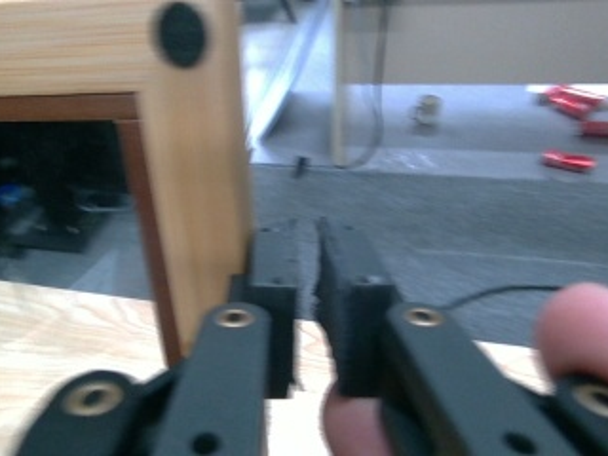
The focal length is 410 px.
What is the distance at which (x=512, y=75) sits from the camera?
4.245 ft

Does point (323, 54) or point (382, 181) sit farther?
point (323, 54)

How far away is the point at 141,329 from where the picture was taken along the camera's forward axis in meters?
0.356

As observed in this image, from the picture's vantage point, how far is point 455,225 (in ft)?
4.442

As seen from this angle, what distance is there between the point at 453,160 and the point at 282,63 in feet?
3.711

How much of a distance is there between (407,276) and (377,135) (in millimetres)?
742

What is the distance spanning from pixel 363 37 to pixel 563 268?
0.883 m

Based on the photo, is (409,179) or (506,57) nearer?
(506,57)

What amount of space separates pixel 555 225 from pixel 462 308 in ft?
1.508

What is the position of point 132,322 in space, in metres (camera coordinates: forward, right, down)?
(0.362, -0.156, 0.085)

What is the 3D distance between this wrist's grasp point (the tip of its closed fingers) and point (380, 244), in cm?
122.7

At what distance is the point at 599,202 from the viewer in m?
1.385

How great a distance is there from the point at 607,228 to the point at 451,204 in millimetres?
439

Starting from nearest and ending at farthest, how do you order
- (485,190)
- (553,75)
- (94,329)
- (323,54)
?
(94,329) → (553,75) → (485,190) → (323,54)

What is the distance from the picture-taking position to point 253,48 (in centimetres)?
251.1

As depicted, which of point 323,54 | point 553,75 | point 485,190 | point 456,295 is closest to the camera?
point 456,295

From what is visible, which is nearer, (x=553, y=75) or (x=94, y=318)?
(x=94, y=318)

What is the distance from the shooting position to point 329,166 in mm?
1624

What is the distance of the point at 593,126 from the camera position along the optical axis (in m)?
1.646

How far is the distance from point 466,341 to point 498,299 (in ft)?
3.937

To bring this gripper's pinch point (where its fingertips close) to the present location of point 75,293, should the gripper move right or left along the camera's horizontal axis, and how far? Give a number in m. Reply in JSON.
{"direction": "left", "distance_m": 0.226}

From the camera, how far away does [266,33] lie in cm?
265.7

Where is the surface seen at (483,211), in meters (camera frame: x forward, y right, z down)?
(1.388, 0.579, -0.052)

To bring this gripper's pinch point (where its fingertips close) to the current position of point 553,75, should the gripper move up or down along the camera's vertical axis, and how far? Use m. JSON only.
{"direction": "up", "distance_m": 0.460}

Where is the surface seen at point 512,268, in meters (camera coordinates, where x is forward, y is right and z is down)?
(1.219, 0.587, 0.116)

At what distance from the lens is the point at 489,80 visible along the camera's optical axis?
131.7 cm

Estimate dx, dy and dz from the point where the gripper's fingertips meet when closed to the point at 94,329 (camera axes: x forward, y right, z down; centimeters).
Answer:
(24.6, -19.0, 8.6)
